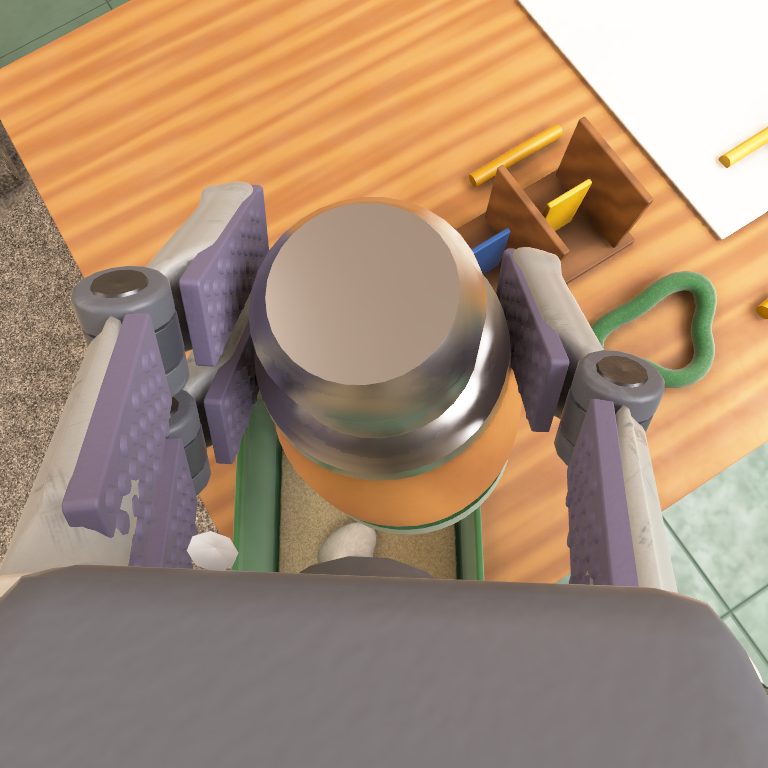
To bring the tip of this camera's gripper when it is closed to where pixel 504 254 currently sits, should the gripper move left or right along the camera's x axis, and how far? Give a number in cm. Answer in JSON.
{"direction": "right", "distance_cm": 3.0}

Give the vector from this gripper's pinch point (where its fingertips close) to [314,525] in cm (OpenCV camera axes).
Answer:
(-7.0, 15.9, 43.5)

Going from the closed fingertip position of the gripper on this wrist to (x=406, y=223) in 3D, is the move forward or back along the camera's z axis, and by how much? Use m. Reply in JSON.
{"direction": "back", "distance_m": 0.031}

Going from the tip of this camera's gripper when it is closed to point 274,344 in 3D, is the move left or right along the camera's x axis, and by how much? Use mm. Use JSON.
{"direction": "left", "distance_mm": 19}

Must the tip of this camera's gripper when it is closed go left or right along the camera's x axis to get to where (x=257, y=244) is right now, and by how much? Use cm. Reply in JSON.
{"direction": "left", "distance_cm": 2.9}

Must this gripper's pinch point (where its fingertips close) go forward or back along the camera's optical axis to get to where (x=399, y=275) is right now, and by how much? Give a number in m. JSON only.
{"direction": "back", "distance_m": 0.034}

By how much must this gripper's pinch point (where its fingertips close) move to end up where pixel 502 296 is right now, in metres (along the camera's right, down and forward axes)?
(0.029, -0.004, 0.007)

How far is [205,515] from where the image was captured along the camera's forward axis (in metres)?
1.31

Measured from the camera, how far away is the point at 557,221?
1.986 ft

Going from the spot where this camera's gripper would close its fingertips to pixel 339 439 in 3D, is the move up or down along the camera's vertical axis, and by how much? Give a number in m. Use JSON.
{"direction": "down", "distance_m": 0.029}

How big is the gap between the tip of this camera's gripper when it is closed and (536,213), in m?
0.45

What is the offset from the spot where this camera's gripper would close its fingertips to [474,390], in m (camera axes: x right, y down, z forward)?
(0.019, 0.019, -0.012)

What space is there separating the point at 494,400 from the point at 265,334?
52mm

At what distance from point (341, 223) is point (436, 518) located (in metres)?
0.10

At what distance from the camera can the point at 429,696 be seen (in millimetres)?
20

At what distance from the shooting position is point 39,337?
1425 mm

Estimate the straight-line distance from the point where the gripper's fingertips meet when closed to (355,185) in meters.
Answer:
0.58

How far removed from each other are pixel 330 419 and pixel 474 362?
0.03m

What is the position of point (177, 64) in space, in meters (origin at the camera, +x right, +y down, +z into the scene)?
(-0.261, -0.404, 0.714)

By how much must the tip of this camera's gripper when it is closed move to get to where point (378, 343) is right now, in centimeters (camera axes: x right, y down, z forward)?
(-0.1, 1.1, -3.6)
